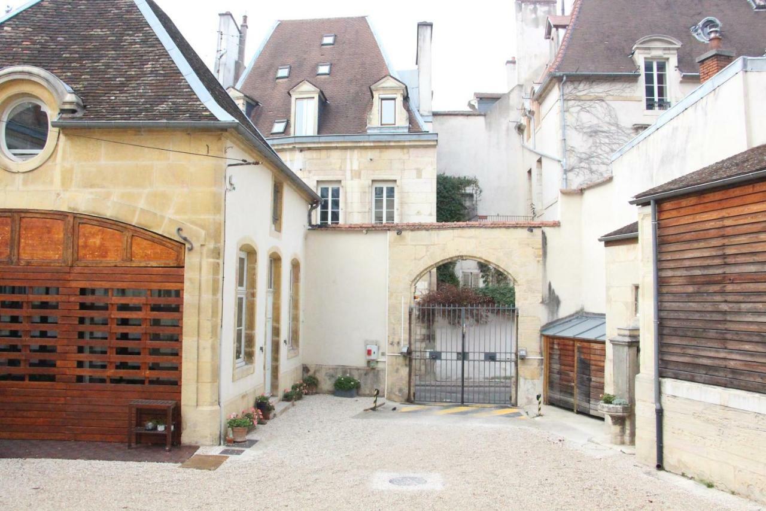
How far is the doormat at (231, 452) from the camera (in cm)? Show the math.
Opposite edges: (220, 451), (243, 452)
Physical span: about 29.4 cm
Apparent span = sqrt((243 - 220)^2 + (452 - 451)^2) = 23 px
Focal length: about 600 px
Distance = focal length * physical span / apparent span = 600 * 29.4 / 23 = 767.0 cm
